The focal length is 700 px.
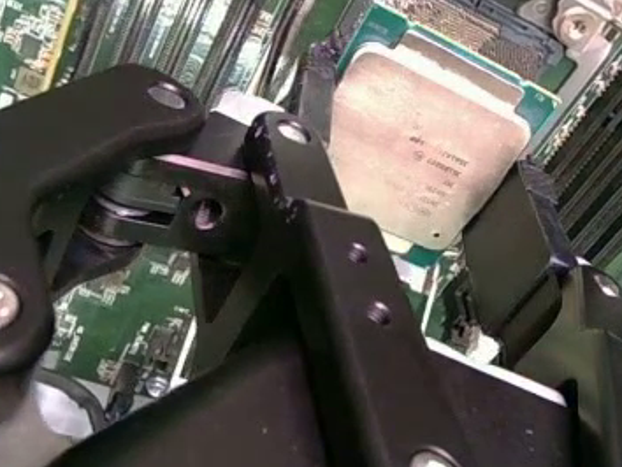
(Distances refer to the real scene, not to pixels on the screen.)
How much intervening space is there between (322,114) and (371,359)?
66mm

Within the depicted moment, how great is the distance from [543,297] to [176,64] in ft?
0.328

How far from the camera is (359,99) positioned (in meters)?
0.139

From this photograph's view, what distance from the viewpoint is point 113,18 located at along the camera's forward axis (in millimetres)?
159

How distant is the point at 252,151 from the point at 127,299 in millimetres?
121

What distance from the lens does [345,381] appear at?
7.1 centimetres

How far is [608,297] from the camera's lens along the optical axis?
11.8 centimetres

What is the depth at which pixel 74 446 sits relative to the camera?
6.5 cm

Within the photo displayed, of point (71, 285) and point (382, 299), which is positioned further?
point (71, 285)

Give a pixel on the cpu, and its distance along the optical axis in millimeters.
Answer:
[424,139], 145 millimeters

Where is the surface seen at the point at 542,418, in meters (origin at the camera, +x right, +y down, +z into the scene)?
(0.030, 0.024, 0.090)

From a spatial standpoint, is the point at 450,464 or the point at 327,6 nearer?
the point at 450,464

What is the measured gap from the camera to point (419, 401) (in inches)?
2.81

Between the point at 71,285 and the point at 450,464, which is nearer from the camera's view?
the point at 450,464

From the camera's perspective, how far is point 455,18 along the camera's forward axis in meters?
0.158

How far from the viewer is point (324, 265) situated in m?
0.084

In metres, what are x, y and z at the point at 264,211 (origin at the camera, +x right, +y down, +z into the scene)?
(-0.007, -0.003, 0.102)

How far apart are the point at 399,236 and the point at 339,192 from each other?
0.059 meters
